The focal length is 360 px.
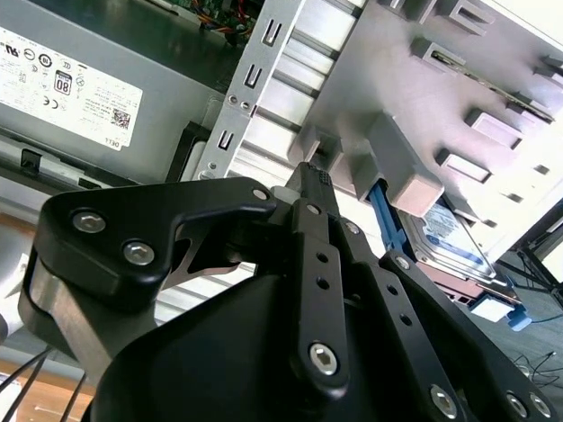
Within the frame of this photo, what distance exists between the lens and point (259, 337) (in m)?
0.07

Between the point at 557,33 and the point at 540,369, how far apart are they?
84.22 inches

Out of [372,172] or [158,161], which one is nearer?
[158,161]

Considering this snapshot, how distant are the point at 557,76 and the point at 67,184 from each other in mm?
391

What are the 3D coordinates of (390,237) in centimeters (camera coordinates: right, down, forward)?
(8.8, 2.2, 28.8)

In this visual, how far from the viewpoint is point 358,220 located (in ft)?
1.39

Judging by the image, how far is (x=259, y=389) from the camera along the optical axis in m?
0.06

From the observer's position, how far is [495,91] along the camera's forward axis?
0.32 m

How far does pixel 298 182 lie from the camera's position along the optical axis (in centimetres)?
14.8

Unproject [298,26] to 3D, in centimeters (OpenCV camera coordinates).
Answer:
(1.5, -16.6, 31.7)

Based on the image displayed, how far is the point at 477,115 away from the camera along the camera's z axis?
13.24 inches

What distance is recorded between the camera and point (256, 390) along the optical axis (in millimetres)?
61

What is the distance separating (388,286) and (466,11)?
285 mm

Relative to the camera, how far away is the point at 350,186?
1.300 ft

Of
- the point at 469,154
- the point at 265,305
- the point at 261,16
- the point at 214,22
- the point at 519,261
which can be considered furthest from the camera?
the point at 519,261

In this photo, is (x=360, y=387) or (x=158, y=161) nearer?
(x=360, y=387)

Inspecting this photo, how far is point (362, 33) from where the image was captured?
313 mm

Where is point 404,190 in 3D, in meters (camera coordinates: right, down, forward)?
(0.082, -0.014, 0.238)

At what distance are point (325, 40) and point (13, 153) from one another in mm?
259

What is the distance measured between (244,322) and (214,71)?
18.8 centimetres

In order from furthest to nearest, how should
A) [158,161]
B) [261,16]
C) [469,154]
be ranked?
[469,154] → [158,161] → [261,16]

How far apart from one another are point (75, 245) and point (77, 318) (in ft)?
0.05
